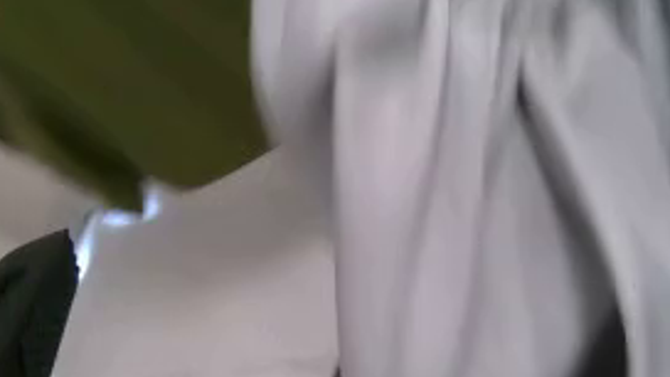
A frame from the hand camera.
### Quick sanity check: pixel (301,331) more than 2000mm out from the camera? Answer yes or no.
No.

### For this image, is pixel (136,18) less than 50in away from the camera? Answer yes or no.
Yes.

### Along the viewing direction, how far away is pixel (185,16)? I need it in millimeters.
739mm.

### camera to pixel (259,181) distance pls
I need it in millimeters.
1510mm.

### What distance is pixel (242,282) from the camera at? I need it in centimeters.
141.8cm.

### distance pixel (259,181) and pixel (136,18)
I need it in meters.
0.794m.

